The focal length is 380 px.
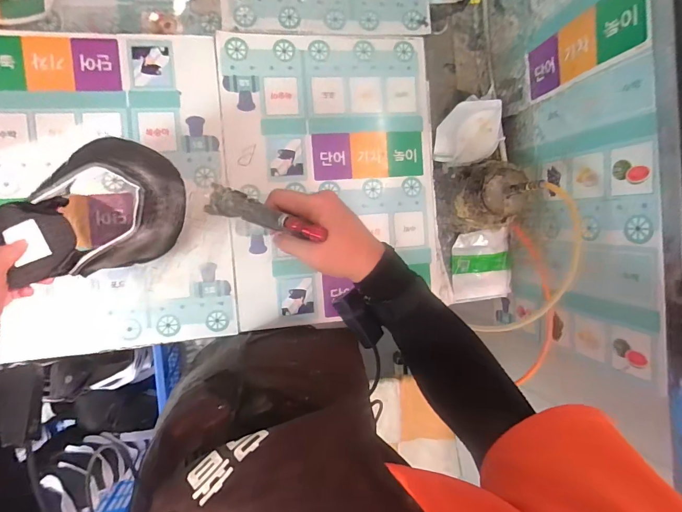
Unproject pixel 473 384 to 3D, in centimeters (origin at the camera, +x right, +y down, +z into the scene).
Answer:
(15.1, 14.7, 43.6)

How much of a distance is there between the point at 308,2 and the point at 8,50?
50.8 cm

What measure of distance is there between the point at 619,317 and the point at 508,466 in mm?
396

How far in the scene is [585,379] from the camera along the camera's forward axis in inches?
25.09

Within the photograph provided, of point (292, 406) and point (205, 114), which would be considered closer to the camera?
point (292, 406)

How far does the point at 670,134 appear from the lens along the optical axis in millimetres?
470

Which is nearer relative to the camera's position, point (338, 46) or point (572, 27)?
point (572, 27)

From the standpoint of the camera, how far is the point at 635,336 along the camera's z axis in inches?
21.58

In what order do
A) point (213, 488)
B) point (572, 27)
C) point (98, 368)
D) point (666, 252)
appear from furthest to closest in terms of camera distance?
point (98, 368) → point (572, 27) → point (666, 252) → point (213, 488)

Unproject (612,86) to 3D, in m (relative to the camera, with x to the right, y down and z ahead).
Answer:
(0.386, -0.241, 0.542)

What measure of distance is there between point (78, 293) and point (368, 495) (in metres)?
0.625

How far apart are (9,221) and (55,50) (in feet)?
1.241

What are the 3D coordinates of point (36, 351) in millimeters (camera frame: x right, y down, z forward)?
(-515, 161, 645)

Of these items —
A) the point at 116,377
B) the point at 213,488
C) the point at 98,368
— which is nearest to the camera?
the point at 213,488

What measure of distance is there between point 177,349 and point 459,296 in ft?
3.403

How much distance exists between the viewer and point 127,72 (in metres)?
0.652

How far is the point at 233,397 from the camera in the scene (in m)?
0.435

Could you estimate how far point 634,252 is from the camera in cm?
53.8

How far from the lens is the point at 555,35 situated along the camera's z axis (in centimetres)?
63.4

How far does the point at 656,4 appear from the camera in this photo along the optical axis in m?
0.476

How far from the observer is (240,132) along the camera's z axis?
27.31 inches

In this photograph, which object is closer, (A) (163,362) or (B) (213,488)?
(B) (213,488)

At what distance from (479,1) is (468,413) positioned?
0.778m
